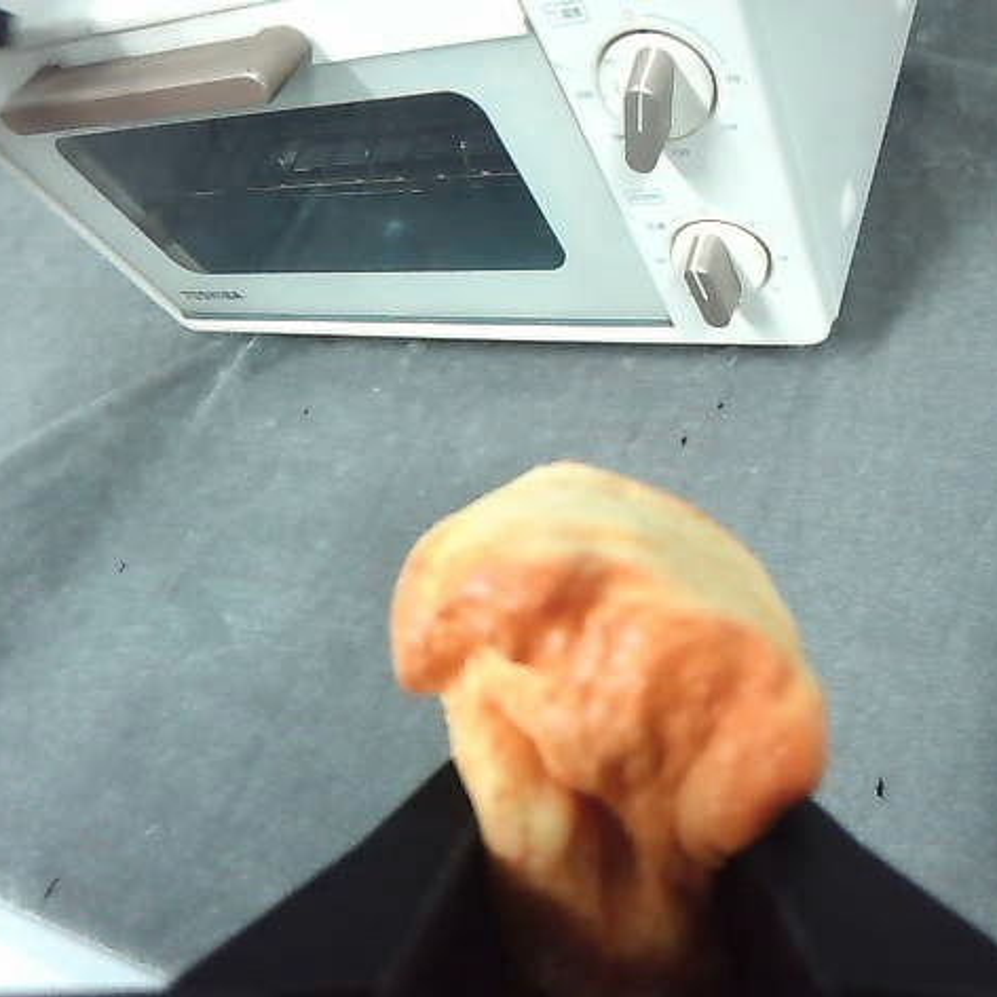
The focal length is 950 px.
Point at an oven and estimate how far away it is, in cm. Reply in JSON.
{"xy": [755, 191], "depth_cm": 31.1}
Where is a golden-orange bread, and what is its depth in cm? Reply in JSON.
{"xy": [607, 666], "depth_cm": 8.0}
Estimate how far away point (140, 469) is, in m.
0.523
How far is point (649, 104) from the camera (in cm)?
27.3
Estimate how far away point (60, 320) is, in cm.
62.7
